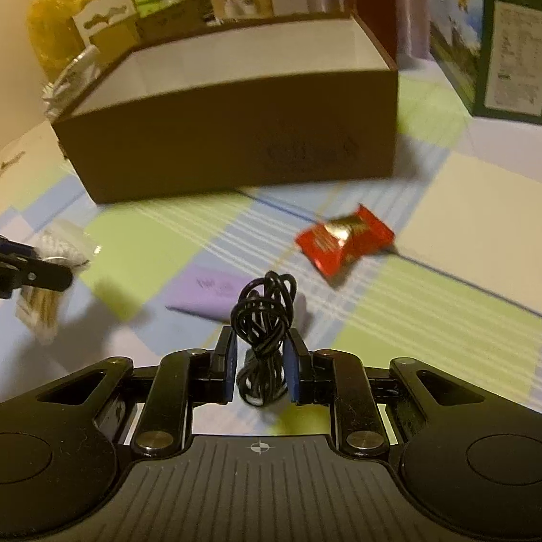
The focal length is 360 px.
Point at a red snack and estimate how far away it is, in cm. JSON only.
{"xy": [333, 244], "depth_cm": 27.2}
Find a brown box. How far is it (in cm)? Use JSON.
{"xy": [293, 99], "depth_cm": 28.6}
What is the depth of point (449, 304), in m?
0.241
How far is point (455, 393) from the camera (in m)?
0.072
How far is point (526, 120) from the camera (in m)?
0.371
